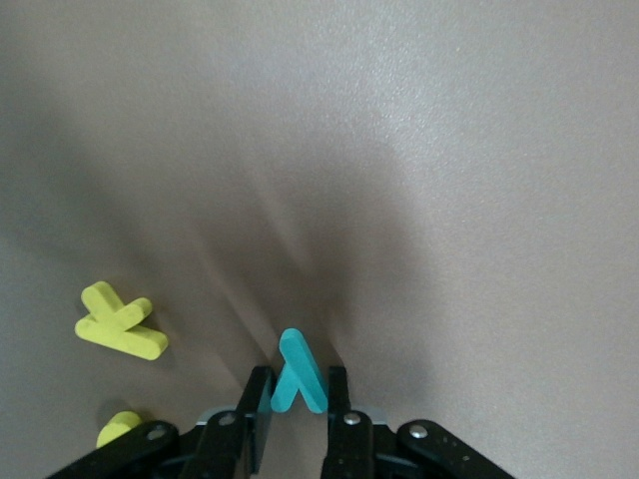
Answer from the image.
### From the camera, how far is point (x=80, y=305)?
About 15.2 centimeters.

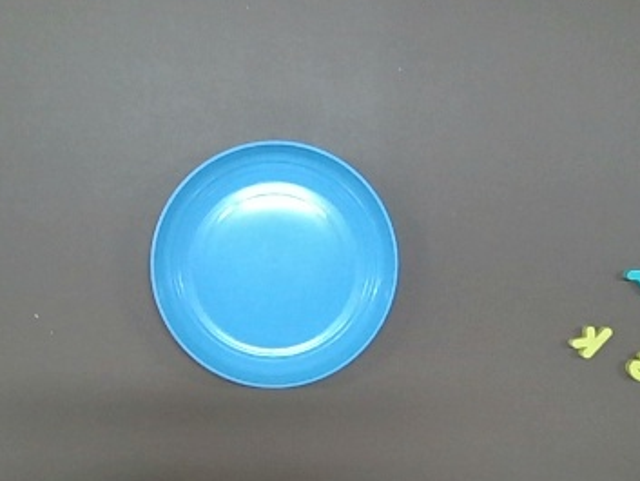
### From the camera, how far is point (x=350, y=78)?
About 59.2 centimeters.

